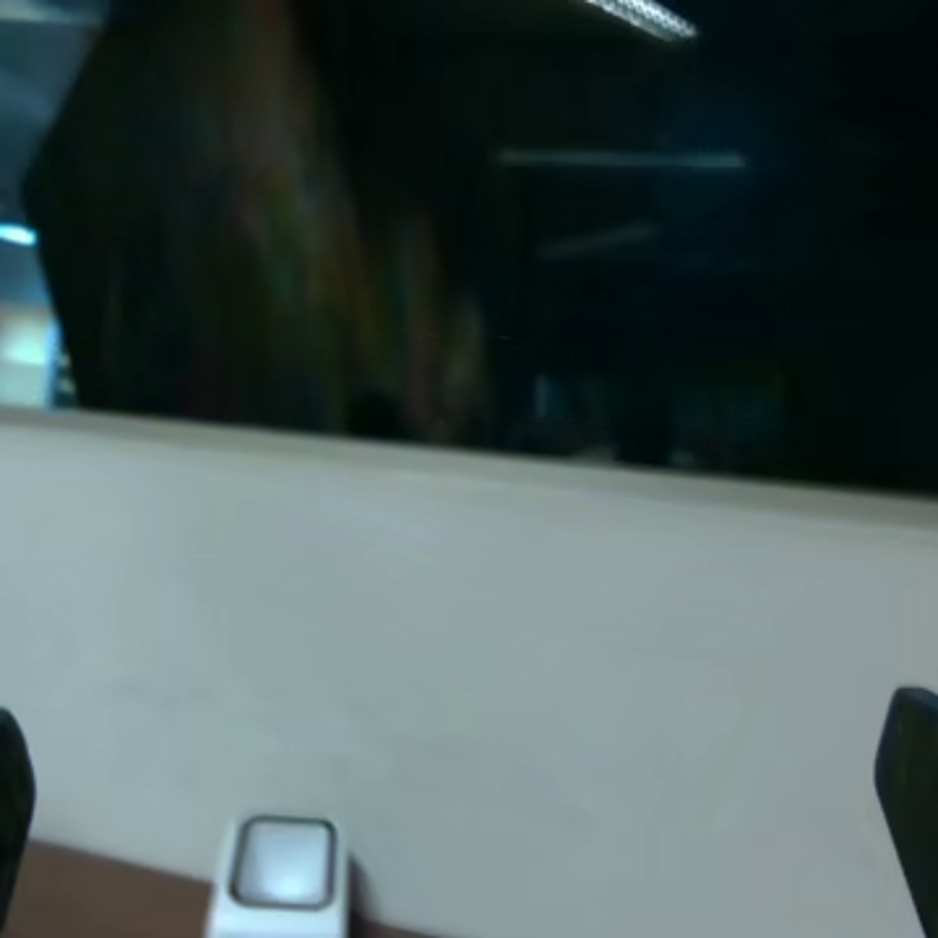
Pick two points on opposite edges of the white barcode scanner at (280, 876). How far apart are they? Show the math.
Actual size ≈ 8.9 cm
Edge pixels: (217, 876), (347, 876)
Size in pixels = 347 - 217 = 130 px
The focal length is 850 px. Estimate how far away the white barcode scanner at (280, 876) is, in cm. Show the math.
Distance = focal length · actual size / size in pixels = 850 · 8.9 / 130 = 58.2 cm
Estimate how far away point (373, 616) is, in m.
0.668
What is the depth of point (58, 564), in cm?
73.5
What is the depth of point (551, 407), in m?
0.661
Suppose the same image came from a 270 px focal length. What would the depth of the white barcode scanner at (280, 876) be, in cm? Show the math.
Distance = focal length · actual size / size in pixels = 270 · 8.9 / 130 = 18.5 cm
